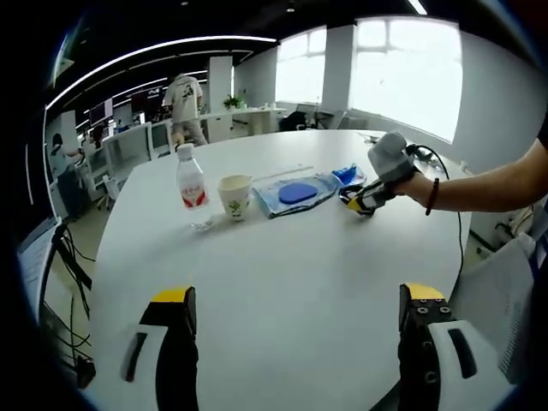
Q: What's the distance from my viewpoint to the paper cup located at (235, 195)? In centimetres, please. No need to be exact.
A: 33 cm
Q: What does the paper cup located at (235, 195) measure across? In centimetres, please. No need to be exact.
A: 6 cm
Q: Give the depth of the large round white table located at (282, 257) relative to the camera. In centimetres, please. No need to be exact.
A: 30 cm
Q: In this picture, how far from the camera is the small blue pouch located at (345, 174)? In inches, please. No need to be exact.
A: 21 in
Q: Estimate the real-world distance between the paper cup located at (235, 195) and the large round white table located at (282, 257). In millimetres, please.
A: 146 mm
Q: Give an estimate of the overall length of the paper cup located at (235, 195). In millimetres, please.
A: 94 mm
